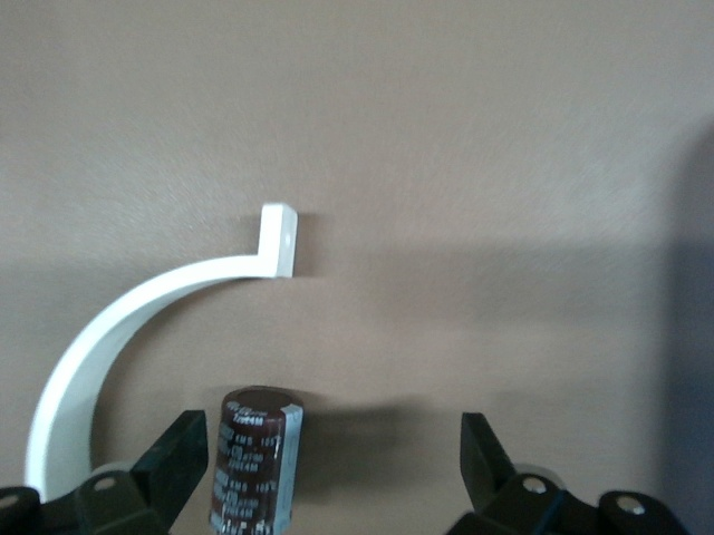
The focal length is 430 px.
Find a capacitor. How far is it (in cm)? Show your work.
Location: (261, 417)
Endpoints: (216, 457), (294, 466)
Apparent span = √((294 - 216)² + (466 - 457)²) = 79 px
Real span ≈ 2.7 cm
Distance = focal length × real span / apparent span = 430 × 2.7 / 79 = 14.7 cm
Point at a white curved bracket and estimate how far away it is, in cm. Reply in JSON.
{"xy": [58, 465], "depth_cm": 16.0}
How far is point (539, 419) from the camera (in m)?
0.17
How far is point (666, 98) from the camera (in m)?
0.16
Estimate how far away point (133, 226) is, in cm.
17.2
